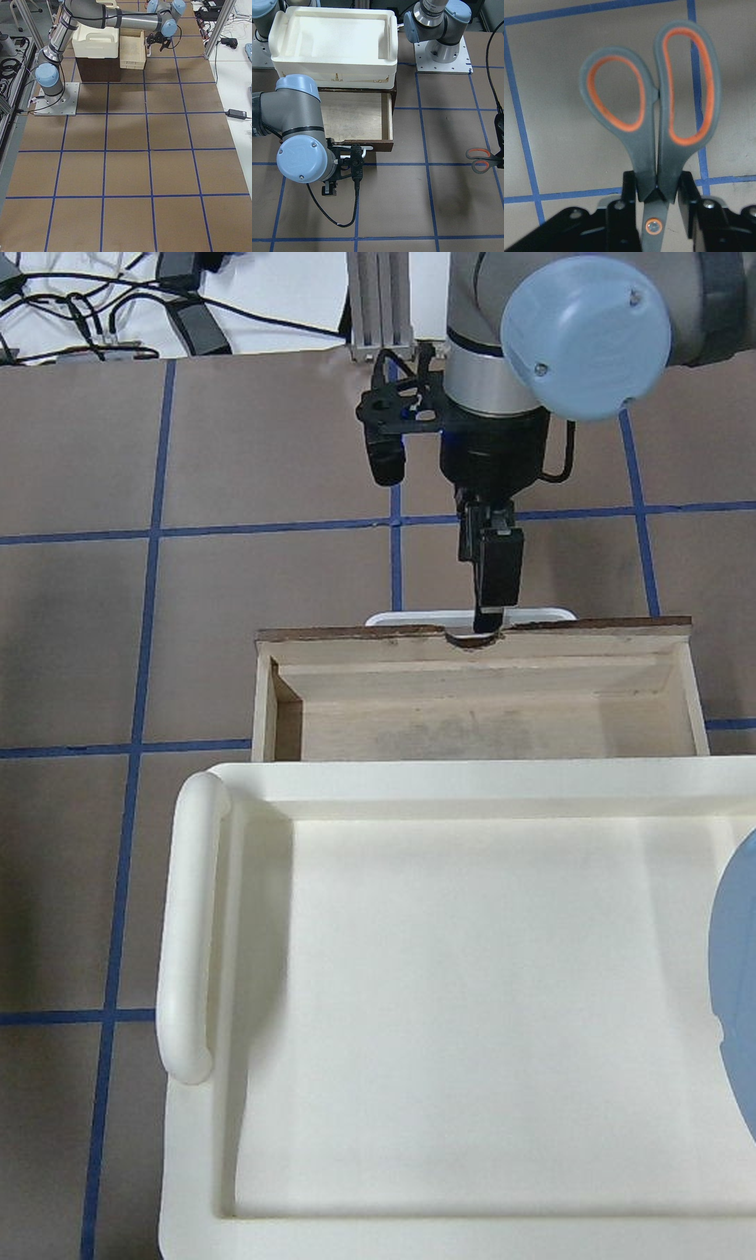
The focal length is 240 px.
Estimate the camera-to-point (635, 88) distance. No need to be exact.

32 centimeters

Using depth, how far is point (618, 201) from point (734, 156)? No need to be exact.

26 centimeters

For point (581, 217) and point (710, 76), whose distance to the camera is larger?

point (710, 76)

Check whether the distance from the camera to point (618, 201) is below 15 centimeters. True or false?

true

